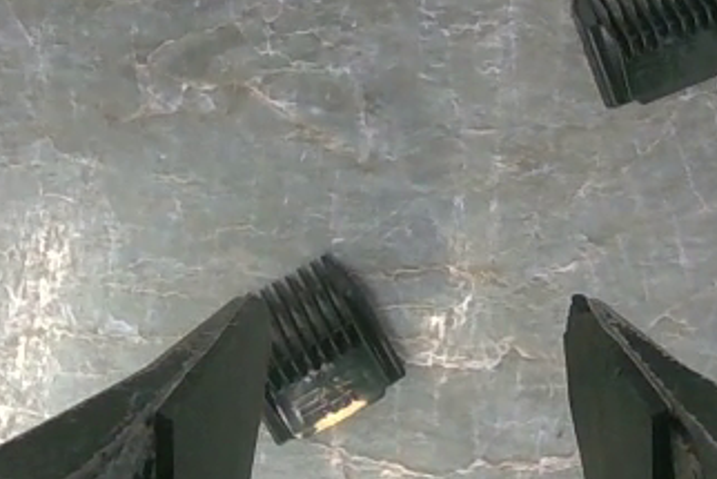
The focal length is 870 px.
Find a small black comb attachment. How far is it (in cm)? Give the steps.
Position in the image: (335, 362)
Edge pixels: (277, 282), (345, 417)
Span in pixels = sqrt((345 - 277)^2 + (417 - 282)^2) = 151 px
True span ≈ 5.1 cm
Distance = focal length * true span / span in pixels = 870 * 5.1 / 151 = 29.4 cm
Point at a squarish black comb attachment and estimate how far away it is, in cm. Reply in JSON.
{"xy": [657, 32], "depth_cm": 29.2}
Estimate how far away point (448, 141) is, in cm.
30.0
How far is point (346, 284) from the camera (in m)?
0.294
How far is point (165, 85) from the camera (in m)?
0.291
